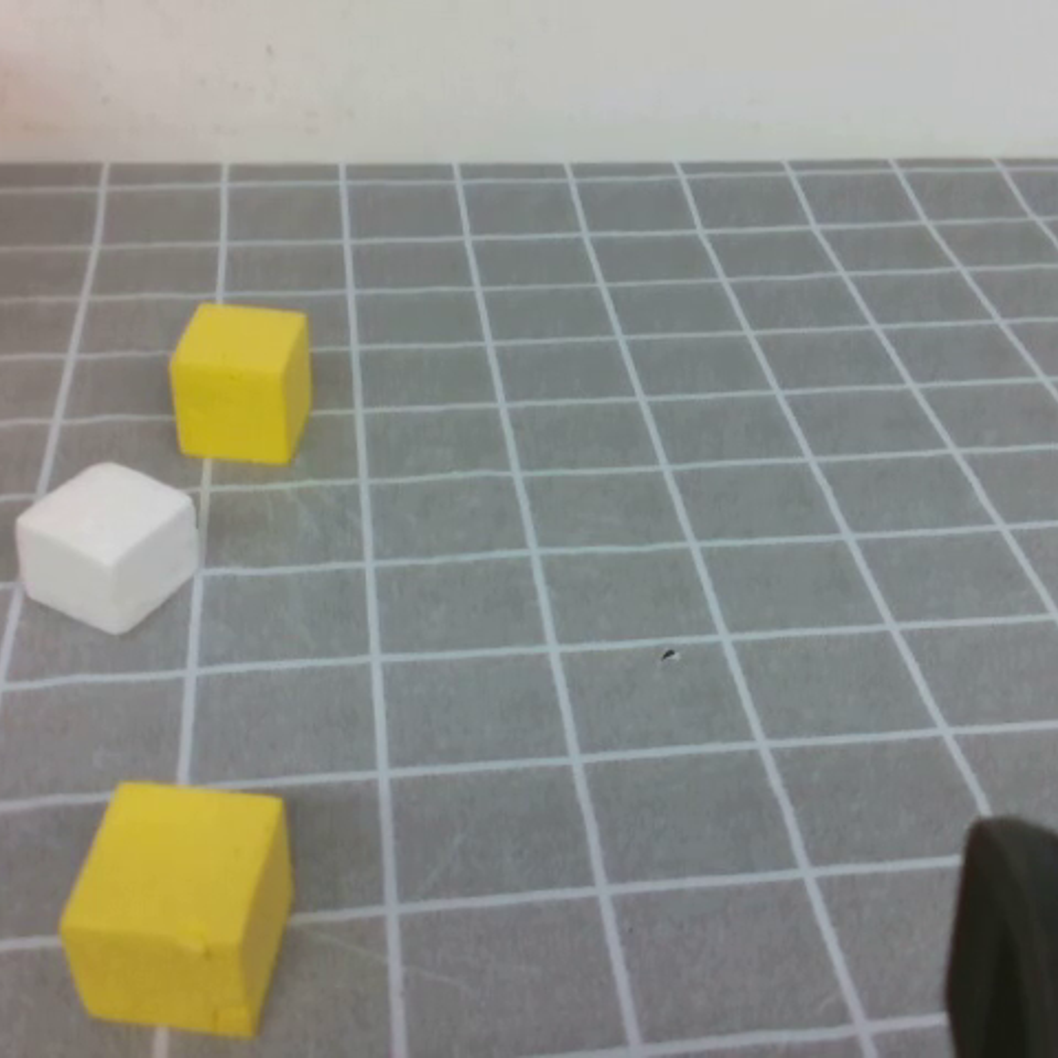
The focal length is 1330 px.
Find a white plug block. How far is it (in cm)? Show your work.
Position in the image: (104, 545)
Endpoints: (30, 509), (184, 581)
Size in the image = sqrt((184 - 30)**2 + (581 - 509)**2) = 170 px
True size ~ 4.6 cm
Distance from the camera = focal length * true size / size in the image = 1330 * 4.6 / 170 = 36.0 cm
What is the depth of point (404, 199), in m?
0.58
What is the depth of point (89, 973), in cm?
27.4
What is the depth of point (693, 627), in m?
0.39
